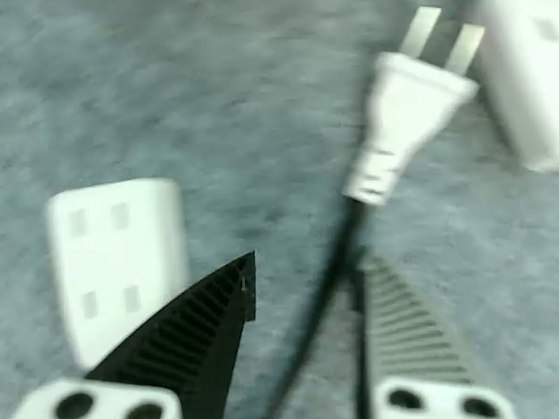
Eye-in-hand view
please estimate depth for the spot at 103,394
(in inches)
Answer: Close to 2.9 in.
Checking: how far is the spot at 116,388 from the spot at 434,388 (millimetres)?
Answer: Roughly 56 mm in a straight line.
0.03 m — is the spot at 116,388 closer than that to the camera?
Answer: Nope
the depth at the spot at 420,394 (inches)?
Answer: The camera is 3.0 in from the spot at 420,394.
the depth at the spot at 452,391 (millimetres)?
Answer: About 78 mm from the camera.
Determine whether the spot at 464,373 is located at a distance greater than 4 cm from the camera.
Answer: Yep
